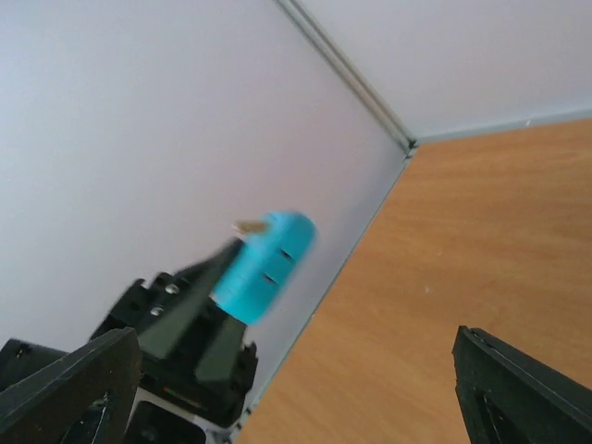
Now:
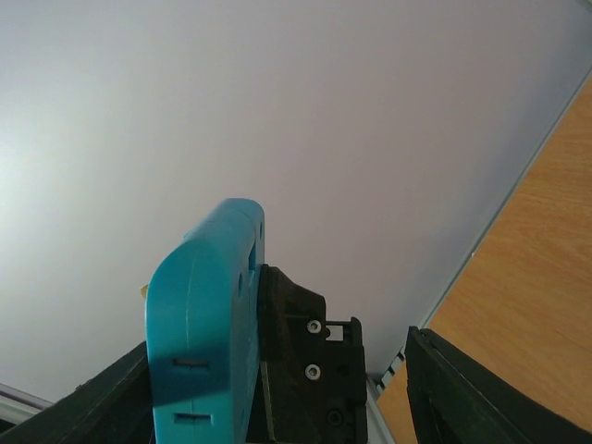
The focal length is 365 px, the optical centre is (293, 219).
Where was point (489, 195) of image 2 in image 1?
[328, 268]
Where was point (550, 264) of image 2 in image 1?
[363, 323]
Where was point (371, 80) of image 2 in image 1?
[241, 166]
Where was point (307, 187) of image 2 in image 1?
[176, 249]
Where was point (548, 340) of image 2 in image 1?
[358, 382]
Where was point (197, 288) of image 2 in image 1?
moved
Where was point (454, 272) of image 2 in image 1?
[298, 332]
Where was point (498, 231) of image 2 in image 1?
[331, 297]
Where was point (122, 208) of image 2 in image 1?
out of view
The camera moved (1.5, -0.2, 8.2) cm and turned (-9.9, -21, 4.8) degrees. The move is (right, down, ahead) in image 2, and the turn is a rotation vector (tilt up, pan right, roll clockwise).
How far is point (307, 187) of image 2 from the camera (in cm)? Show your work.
In image 1: (176, 249)
Lens distortion: small
With the camera's turn undone = (176, 249) rotated by (9.9, 21, -4.8) degrees = (314, 189)
Shift in x = 314 - 307 = 7 px, too small to triangulate
Depth ≈ 57.9 cm
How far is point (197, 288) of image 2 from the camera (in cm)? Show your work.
In image 1: it moved, so can't triangulate
Depth ≈ 6.7 cm
